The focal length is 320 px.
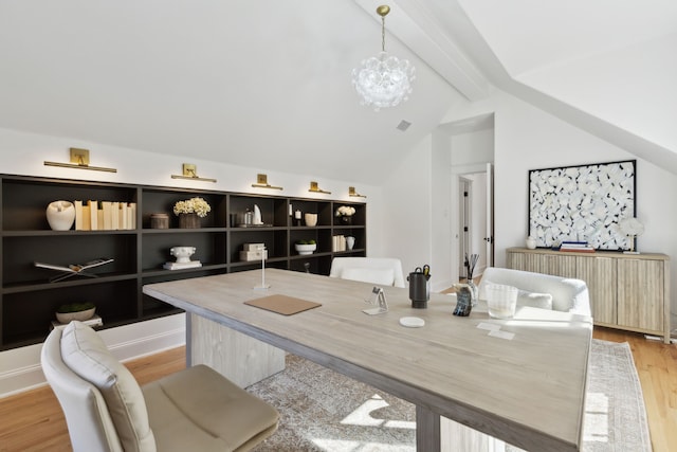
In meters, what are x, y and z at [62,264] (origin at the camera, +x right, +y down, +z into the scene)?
(-2.26, 0.31, 2.59)

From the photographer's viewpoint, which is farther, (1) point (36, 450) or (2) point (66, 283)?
(2) point (66, 283)

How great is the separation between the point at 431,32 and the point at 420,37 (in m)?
0.11

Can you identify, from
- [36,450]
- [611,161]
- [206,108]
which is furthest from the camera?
[611,161]

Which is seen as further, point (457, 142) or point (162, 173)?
point (457, 142)

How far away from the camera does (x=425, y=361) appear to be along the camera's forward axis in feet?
3.01

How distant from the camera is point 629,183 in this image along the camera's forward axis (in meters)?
3.49

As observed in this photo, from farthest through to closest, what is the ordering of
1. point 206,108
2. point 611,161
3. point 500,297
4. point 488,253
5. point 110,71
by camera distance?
point 488,253 > point 611,161 > point 206,108 > point 110,71 > point 500,297

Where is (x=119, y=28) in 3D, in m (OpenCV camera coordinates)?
(-1.39, -1.25, 2.00)

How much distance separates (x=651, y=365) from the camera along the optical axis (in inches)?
100

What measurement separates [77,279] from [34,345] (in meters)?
0.51

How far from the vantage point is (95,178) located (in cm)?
258

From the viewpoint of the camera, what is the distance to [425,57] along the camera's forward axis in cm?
336

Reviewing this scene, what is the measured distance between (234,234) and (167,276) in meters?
0.86

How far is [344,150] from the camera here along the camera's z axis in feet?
14.1

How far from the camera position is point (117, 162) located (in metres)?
2.71

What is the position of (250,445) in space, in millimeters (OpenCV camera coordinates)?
(-298, 738, 1066)

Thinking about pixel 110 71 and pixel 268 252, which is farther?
pixel 268 252

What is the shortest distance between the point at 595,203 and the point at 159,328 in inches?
191

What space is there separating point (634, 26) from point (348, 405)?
378cm

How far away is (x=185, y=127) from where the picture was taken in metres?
2.86

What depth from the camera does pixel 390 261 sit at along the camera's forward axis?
285 centimetres

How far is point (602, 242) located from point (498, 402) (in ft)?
13.0
